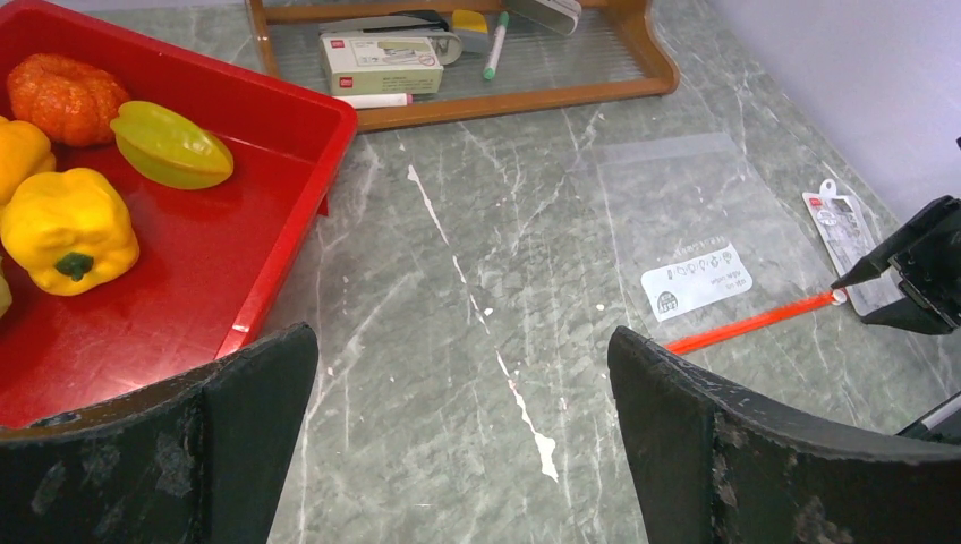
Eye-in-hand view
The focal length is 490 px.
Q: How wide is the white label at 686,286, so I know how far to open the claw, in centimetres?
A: 5.1 cm
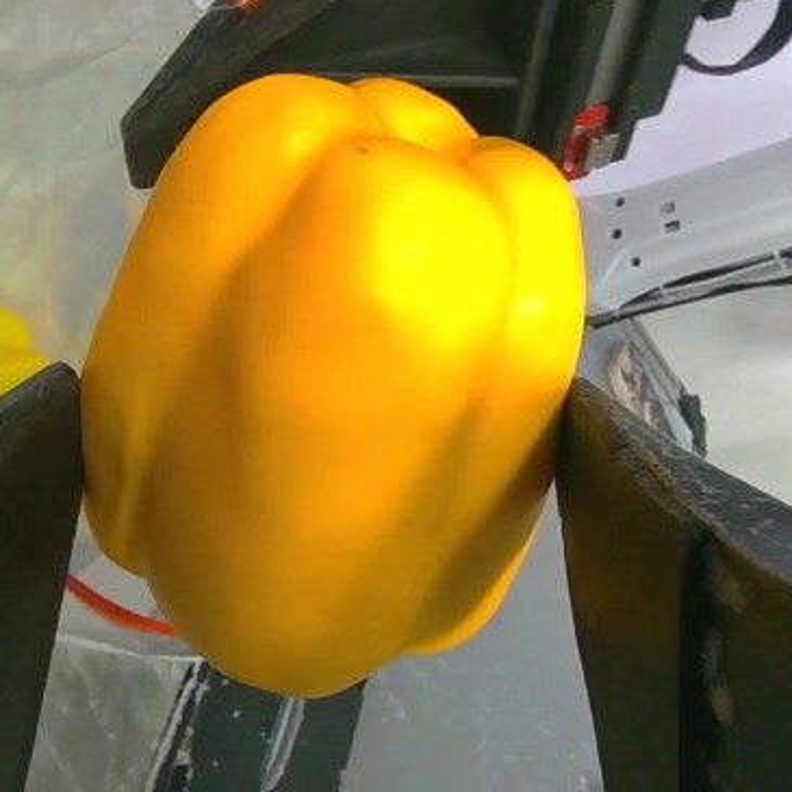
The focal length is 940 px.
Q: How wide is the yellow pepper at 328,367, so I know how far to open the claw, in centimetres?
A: 6.5 cm
